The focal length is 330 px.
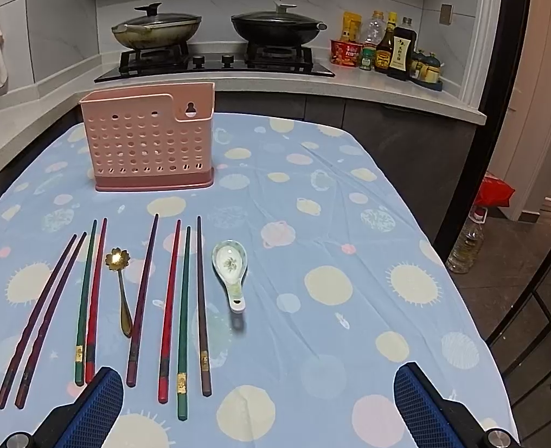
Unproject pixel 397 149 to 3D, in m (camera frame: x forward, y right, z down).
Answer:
(1.062, 0.407, -0.260)

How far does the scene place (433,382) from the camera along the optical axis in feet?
0.847

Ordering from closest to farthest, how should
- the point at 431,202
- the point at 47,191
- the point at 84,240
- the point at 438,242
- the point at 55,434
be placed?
the point at 55,434 < the point at 84,240 < the point at 47,191 < the point at 431,202 < the point at 438,242

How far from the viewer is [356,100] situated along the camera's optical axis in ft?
3.129

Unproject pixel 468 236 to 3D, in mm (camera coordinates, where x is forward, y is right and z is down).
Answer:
(1416, 916, 29)

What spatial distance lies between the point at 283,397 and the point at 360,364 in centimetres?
7.7

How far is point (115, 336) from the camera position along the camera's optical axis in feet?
0.879

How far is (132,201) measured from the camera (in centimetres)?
44.6

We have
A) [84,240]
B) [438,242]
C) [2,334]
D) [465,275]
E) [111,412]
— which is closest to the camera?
[111,412]

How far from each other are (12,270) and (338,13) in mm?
1505

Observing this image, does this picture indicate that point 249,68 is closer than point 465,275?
Yes

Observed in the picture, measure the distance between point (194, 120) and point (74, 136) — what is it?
1.333ft

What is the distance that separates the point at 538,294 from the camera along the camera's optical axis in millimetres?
779

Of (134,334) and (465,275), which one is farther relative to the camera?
(465,275)

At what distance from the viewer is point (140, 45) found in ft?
3.192

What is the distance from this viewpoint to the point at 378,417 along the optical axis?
0.751 ft

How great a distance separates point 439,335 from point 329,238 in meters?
0.175

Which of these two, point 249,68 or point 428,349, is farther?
point 249,68

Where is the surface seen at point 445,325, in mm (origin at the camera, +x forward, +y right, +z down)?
(316, 184, 102)

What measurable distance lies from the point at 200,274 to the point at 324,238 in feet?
0.515

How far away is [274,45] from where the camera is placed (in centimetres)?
106.2

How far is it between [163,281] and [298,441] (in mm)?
206

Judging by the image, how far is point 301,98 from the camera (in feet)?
3.082
